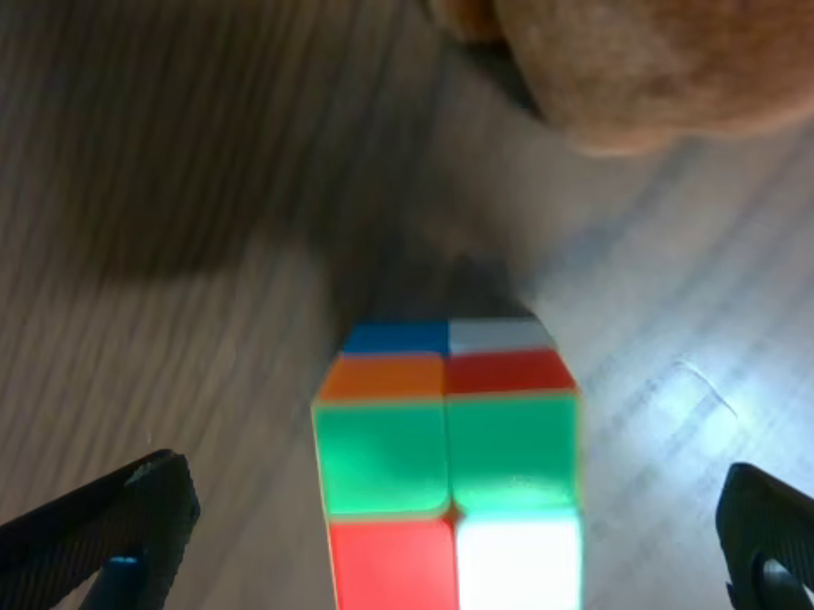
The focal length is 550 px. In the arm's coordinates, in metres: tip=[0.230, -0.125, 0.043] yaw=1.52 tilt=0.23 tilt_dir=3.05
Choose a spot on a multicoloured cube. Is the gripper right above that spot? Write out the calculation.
Multicoloured cube: at (446, 400)
Spot straight below the gripper: (446, 483)
Offset right in the image: about 0.000 m
Offset up in the image: about 0.016 m
Image right, in the arm's axes = (cos(yaw), sin(yaw)) = (cos(1.52), sin(1.52)) = (0.051, 0.999)
Image up, in the arm's axes = (-sin(yaw), cos(yaw)) = (-0.999, 0.051)
Move = offset right * image right + offset up * image up = 0.000 * (0.051, 0.999) + 0.016 * (-0.999, 0.051) = (-0.016, 0.001) m
Goal = tip + move = (0.230, -0.125) + (-0.016, 0.001) = (0.214, -0.124) m
Distance to move = sqrt((-0.016)^2 + 0.001^2) = 0.016 m
Lined up (within 0.02 m)? 0.016 < 0.02, so yes
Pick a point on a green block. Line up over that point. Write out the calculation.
Green block: at (382, 458)
Spot straight below the gripper: (446, 483)
Offset right in the image: about -0.012 m
Offset up in the image: about 0.004 m
Image right, in the arm's axes = (cos(yaw), sin(yaw)) = (cos(1.52), sin(1.52)) = (0.051, 0.999)
Image up, in the arm's axes = (-sin(yaw), cos(yaw)) = (-0.999, 0.051)
Move = offset right * image right + offset up * image up = -0.012 * (0.051, 0.999) + 0.004 * (-0.999, 0.051) = (-0.005, -0.012) m
Goal = tip + move = (0.230, -0.125) + (-0.005, -0.012) = (0.225, -0.137) m
Distance to move = sqrt((-0.005)^2 + (-0.012)^2) = 0.013 m
Lined up before moving (within 0.02 m)? 0.013 < 0.02, so yes
